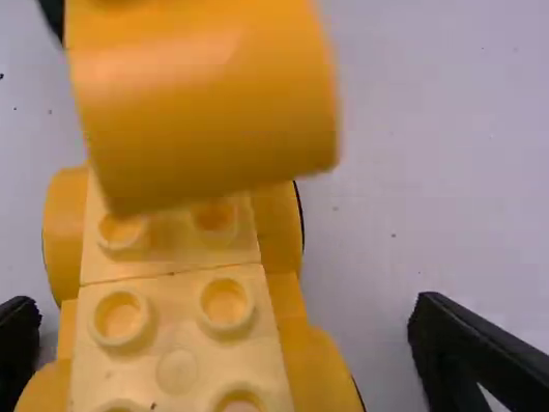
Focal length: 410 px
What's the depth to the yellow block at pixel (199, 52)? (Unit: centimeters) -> 5.2 cm
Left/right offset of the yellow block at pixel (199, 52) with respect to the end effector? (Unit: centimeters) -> left: 0.4 cm
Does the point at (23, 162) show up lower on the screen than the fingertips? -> no
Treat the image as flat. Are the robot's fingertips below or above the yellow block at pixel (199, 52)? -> below
